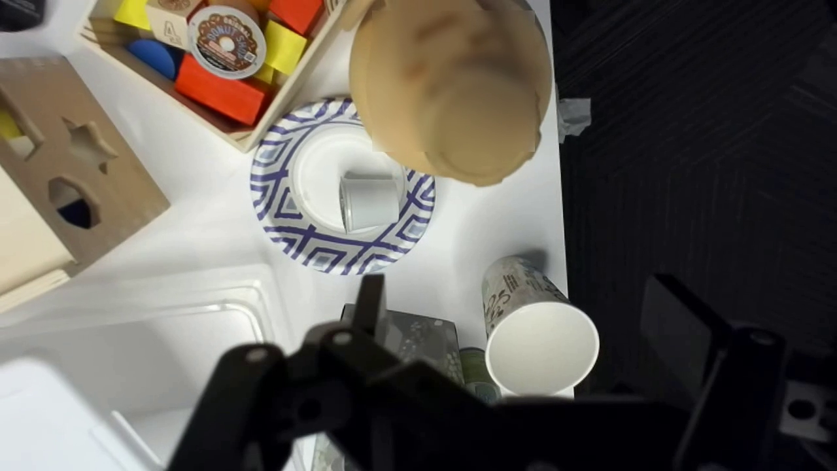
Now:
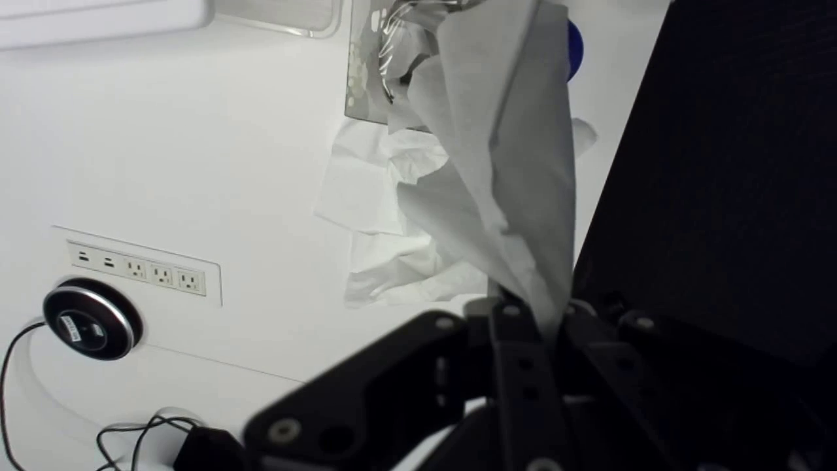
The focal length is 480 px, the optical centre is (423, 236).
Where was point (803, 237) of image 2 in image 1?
[760, 278]
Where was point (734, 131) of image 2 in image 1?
[659, 217]
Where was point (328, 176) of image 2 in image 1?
out of view
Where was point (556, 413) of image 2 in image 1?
on the gripper
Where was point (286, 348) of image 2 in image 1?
out of view
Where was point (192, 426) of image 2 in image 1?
out of view
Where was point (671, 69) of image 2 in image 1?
[584, 187]
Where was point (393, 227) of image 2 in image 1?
out of view
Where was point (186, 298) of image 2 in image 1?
out of view
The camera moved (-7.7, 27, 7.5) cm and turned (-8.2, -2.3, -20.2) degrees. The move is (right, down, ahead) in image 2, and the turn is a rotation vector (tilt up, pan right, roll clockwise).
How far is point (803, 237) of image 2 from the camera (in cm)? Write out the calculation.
Match in image 1: (760, 278)
Lens distortion: small
Without the rotation = (760, 278) rotated by (8.2, 2.3, 20.2) degrees = (758, 329)
Disparity in y = 329 - 237 = 92 px
Pixels from centre = 329 - 236 = 93 px
Depth = (focal length * move down - pixels from centre * move ahead) / disparity = (480 * 27 - 93 * 7.5) / 92 = (12960 - 697.5) / 92 = 12262.5 / 92 = 133.3 cm
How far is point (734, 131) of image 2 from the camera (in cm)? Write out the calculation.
Match in image 1: (659, 217)
Lens distortion: small
Without the rotation = (659, 217) rotated by (8.2, 2.3, 20.2) degrees = (688, 237)
Disparity in y = 237 - 131 = 106 px
Pixels from centre = 237 - 236 = 1 px
Depth = (focal length * move down - pixels from centre * move ahead) / disparity = (480 * 27 - 1 * 7.5) / 106 = (12960 - 7.5) / 106 = 12952.5 / 106 = 122.2 cm
